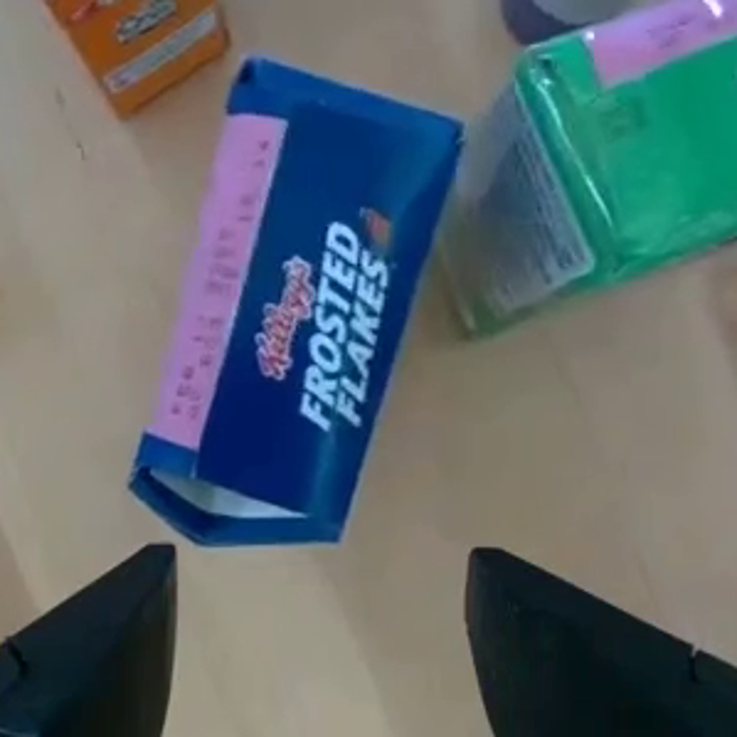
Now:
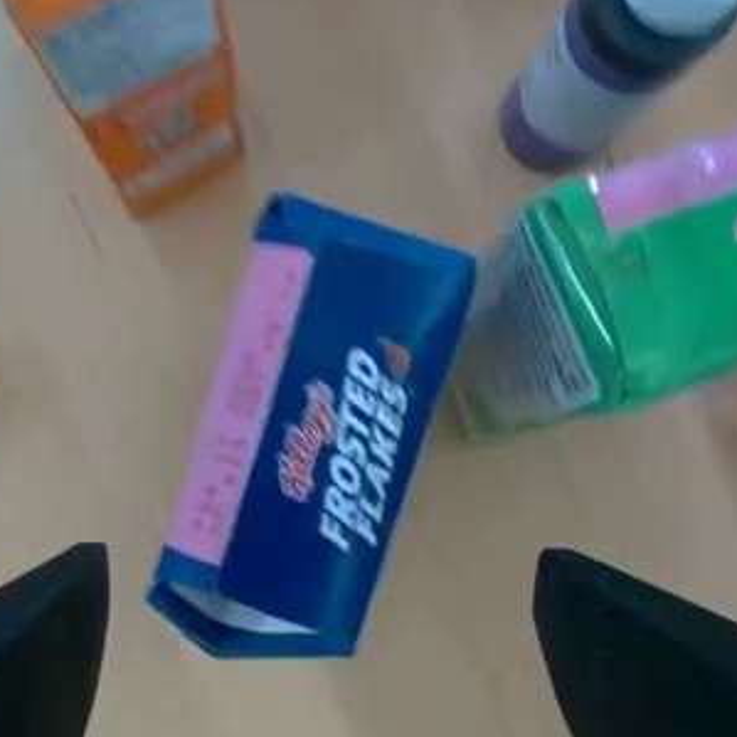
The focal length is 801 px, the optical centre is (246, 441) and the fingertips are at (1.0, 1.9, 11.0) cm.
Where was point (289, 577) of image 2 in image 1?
[271, 458]
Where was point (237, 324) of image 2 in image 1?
[212, 202]
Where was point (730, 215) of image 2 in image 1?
[734, 62]
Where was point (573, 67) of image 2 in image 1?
out of view
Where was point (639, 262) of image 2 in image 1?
[635, 118]
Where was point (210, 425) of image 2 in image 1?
[187, 309]
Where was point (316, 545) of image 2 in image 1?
[298, 426]
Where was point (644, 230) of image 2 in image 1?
[641, 82]
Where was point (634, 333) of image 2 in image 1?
[630, 197]
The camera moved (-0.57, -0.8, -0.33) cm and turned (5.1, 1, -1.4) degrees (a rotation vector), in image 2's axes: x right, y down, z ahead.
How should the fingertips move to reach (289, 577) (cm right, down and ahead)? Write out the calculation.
Same point in image 1: (271, 458)
Lens distortion: small
With the camera's turn undone = (271, 458) rotated by (-5.1, -1, 1.4) degrees = (256, 530)
Disparity in y = 530 - 577 = -47 px
Pixels from centre = 530 - 441 = 89 px
Depth = (focal length × move down - pixels from centre × move ahead) / disparity = (801 × (-0.8) - 89 × (-0.33)) / (-47) = (-640.8 - (-29.37)) / (-47) = -611.43 / (-47) = 13.0 cm
Right of the camera = (x - centre x) × depth / focal length = (289 - 246) × 13.0 / 801 = 0.7 cm
Down from the camera = (y - centre y) × depth / focal length = (577 - 441) × 13.0 / 801 = 2.2 cm
Offset = (right, down, depth) - fingertips = (0.7, 2.2, 13.0) - (1.0, 1.9, 11.0) = (-0.3, 0.3, 2.0) cm
Is that point where the fingertips would close? no
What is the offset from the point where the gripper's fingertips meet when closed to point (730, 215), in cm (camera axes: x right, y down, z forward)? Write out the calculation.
Same point in image 1: (734, 62)
Lens distortion: small
With the camera's turn undone = (734, 62) rotated by (-5.1, -1, 1.4) degrees = (706, 160)
Disparity in y = 160 - 215 = -55 px
Pixels from centre = 160 - 441 = -281 px
Depth = (focal length × move down - pixels from centre × move ahead) / disparity = (801 × (-0.8) - (-281) × (-0.33)) / (-55) = (-640.8 - 92.73) / (-55) = -733.53 / (-55) = 13.3 cm
Right of the camera = (x - centre x) × depth / focal length = (730 - 246) × 13.3 / 801 = 8.0 cm
Down from the camera = (y - centre y) × depth / focal length = (215 - 441) × 13.3 / 801 = -3.8 cm
Offset = (right, down, depth) - fingertips = (8.0, -3.8, 13.3) - (1.0, 1.9, 11.0) = (7.0, -5.7, 2.3) cm
Is that point where the fingertips would close? no
